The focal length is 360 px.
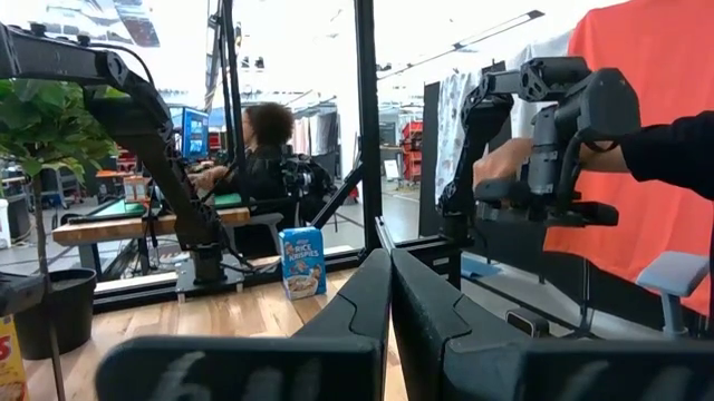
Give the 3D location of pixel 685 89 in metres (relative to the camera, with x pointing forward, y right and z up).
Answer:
(1.353, 1.235, 0.431)

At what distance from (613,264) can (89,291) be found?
6.404 feet

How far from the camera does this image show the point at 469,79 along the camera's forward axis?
303.8 cm

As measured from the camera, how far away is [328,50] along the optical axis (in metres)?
4.95

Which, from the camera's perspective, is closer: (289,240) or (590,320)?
(289,240)

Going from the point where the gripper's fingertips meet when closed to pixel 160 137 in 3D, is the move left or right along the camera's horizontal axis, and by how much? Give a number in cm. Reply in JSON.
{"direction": "left", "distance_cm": 29.9}

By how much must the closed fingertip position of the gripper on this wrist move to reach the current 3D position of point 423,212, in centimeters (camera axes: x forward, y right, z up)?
(386.4, 69.3, -7.8)

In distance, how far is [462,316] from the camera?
65mm

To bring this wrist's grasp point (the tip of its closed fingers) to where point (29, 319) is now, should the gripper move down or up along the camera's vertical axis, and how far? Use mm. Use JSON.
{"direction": "down", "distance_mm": 136}

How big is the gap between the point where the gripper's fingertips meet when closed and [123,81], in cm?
48.9

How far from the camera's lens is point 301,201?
1.79 metres

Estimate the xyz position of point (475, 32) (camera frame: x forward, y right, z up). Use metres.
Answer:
(4.356, 1.414, 2.074)

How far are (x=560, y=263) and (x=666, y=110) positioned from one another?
1083mm

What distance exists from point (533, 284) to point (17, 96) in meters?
2.91

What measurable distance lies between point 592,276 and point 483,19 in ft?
11.23

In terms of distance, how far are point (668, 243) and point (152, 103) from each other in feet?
5.99

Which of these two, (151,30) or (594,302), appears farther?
(151,30)

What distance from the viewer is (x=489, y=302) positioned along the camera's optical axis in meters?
2.46

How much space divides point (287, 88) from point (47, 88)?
478.7cm

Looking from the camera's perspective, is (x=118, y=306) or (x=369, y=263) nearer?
(x=369, y=263)

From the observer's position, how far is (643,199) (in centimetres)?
153.6

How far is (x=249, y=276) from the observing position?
0.74 meters

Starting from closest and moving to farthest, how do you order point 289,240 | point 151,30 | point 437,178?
point 289,240
point 437,178
point 151,30

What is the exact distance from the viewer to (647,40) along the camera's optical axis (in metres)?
1.45

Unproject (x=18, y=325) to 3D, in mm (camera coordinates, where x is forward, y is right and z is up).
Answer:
(477, -454, -164)

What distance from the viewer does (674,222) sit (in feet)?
4.64

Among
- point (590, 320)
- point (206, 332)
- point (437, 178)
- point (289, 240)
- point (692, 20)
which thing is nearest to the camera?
point (206, 332)
